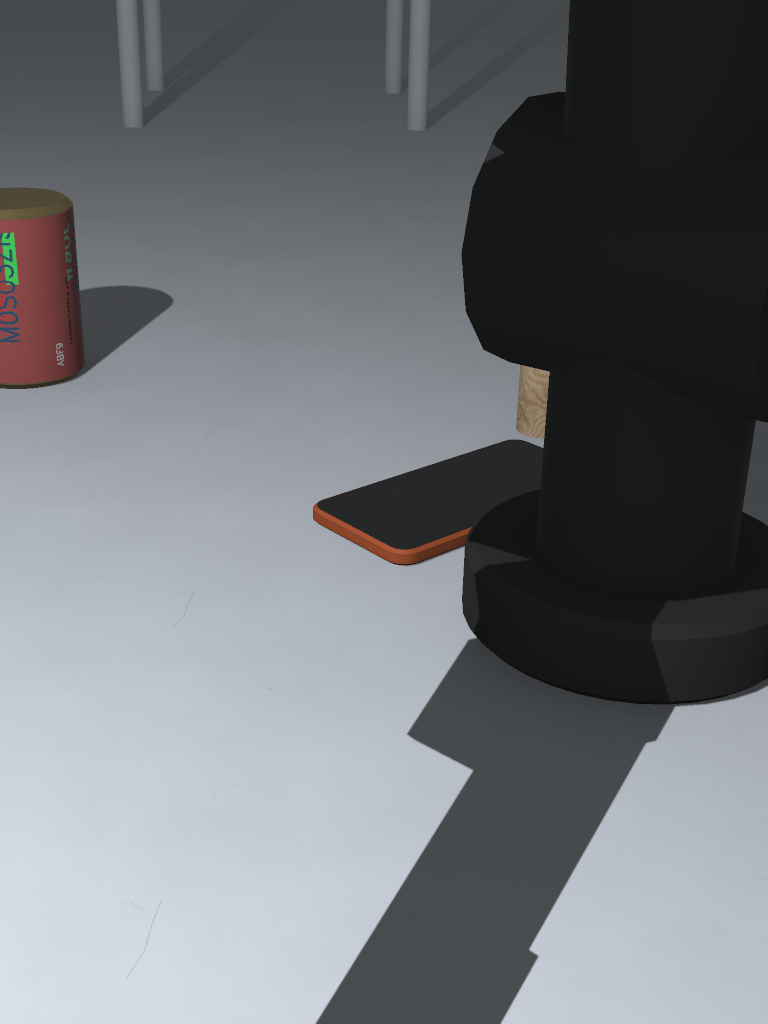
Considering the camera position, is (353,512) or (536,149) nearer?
(536,149)

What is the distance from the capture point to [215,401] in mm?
799

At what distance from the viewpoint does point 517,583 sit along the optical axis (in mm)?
517

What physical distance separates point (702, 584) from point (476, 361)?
0.389m

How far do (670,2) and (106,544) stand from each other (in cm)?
34.7

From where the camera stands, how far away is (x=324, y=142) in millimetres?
1672

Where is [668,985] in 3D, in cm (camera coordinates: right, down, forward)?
(8.1, 13.4, 37.3)

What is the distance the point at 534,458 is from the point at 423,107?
1178mm

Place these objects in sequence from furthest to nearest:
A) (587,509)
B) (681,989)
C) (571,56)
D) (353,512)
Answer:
(353,512)
(587,509)
(571,56)
(681,989)

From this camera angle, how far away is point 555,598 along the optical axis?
50.7cm

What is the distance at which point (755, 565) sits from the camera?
53.6cm

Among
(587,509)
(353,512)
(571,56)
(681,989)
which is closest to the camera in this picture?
(681,989)

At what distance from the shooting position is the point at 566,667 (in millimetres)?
504

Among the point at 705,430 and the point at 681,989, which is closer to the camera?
the point at 681,989

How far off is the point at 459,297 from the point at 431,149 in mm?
681

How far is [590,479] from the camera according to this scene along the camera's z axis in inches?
19.83

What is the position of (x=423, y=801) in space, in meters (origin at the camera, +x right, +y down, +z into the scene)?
(0.013, 0.098, 0.447)

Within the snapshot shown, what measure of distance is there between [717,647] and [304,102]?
5.481 feet

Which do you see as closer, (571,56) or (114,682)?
(571,56)

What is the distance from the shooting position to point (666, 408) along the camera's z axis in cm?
48.1

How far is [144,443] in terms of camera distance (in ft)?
2.411

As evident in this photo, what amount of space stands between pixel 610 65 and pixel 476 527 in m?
0.202

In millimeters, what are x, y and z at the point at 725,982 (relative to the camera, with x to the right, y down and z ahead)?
(97, 134, 374)
